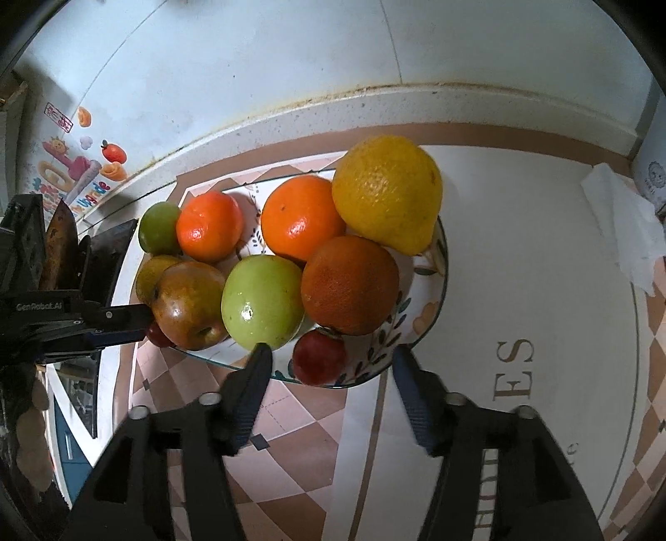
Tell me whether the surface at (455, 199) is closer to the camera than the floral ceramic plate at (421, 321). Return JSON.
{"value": false}
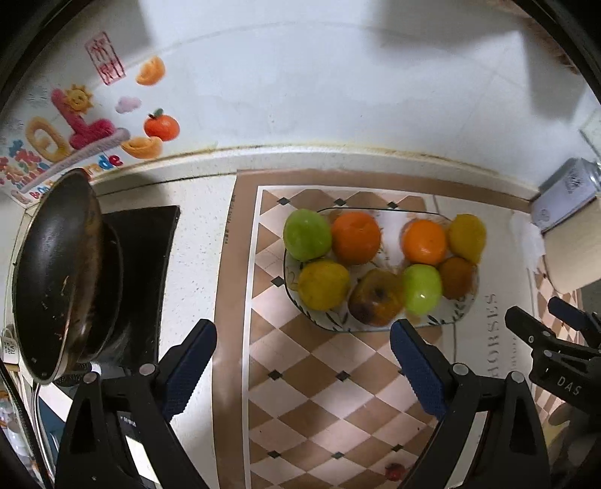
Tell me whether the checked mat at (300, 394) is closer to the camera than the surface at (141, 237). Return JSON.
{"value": true}
